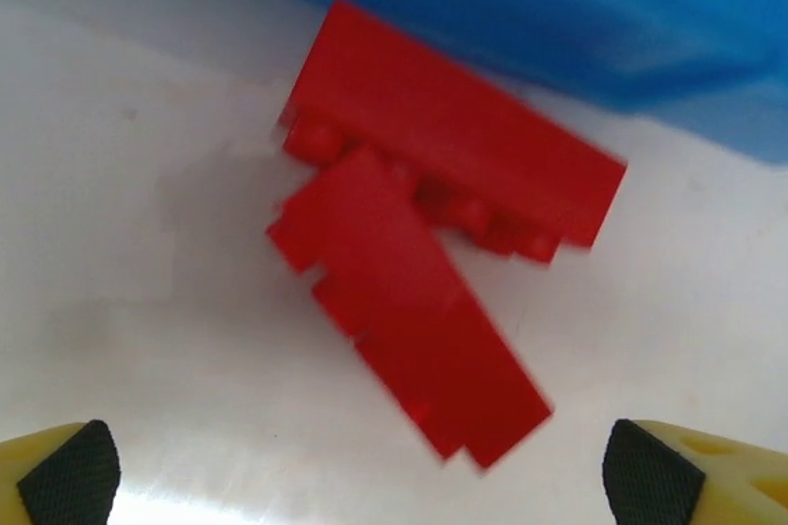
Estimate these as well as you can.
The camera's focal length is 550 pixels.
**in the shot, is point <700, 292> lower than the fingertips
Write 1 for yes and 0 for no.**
0

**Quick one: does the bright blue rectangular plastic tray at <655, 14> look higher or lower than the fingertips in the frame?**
higher

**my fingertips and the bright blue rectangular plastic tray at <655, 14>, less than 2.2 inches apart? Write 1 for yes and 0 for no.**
0

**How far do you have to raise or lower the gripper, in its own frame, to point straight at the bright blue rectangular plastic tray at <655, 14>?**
up: 2.7 inches

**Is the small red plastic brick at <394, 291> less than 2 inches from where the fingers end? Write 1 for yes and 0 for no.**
1

